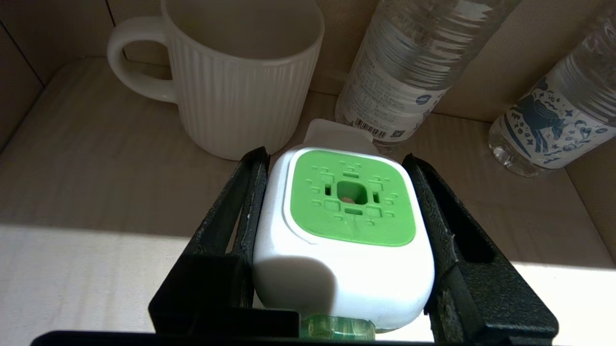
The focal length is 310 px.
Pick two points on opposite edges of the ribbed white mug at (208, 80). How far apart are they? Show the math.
Actual size ≈ 13.0 cm
Edge pixels: (120, 80), (311, 80)
Size in pixels = 311 − 120 = 191 px
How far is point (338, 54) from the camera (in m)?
0.252
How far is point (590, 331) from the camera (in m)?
0.234
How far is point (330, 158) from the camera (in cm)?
9.7
